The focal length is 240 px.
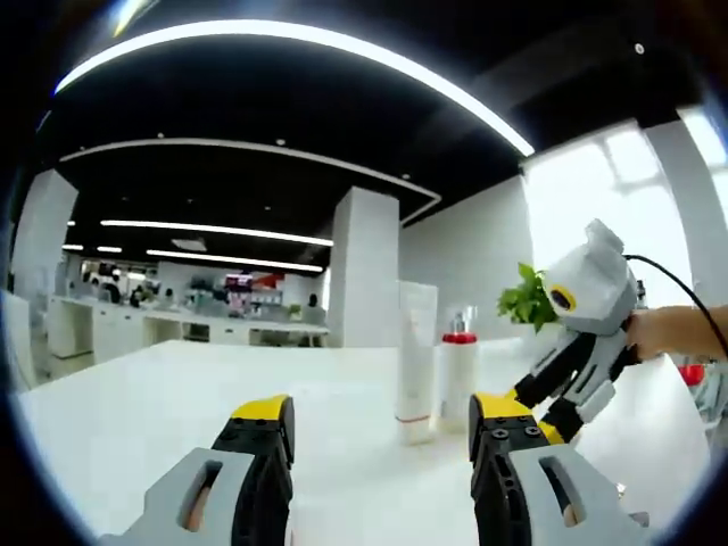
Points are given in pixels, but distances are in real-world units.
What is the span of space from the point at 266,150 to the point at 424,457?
2.878m

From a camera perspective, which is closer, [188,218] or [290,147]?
[290,147]

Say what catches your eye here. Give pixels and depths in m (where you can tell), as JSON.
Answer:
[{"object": "counter", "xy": [148, 398]}, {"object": "tall tube", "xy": [416, 358], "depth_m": 0.255}]

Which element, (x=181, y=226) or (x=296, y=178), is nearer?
(x=296, y=178)

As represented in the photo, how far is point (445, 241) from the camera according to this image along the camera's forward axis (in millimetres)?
3418

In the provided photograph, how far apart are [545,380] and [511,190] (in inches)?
114.71

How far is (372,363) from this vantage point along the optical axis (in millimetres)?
742

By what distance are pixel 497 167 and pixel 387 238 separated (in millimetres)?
1780

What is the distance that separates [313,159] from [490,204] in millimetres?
2229

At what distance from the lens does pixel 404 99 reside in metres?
1.740

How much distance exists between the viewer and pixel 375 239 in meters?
3.116

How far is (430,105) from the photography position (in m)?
1.771

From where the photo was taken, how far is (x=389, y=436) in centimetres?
25.9

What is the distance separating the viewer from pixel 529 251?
2.146m

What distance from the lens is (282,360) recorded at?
694mm

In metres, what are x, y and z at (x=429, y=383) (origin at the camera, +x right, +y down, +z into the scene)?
(0.062, 0.111, 0.259)

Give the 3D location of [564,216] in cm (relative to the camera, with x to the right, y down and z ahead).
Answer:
(187.9, -70.4, 177.3)

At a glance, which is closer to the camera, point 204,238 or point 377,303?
point 377,303
